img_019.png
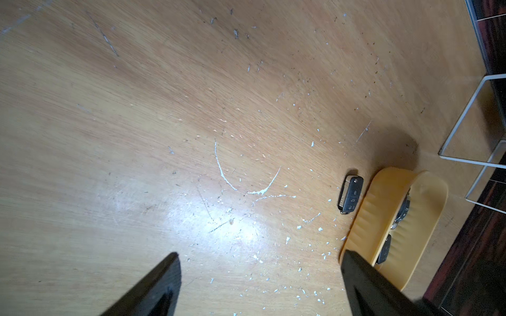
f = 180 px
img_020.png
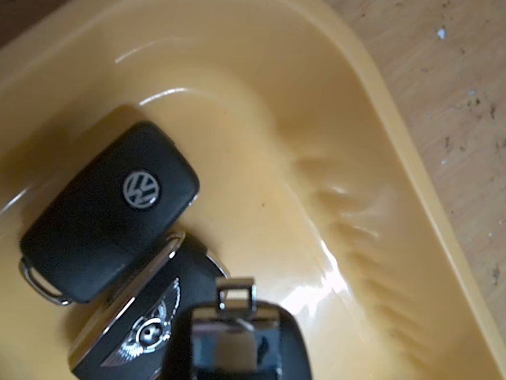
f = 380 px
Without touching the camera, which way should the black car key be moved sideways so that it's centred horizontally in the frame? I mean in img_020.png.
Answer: right
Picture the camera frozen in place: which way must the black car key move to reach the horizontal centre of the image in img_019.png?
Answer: left
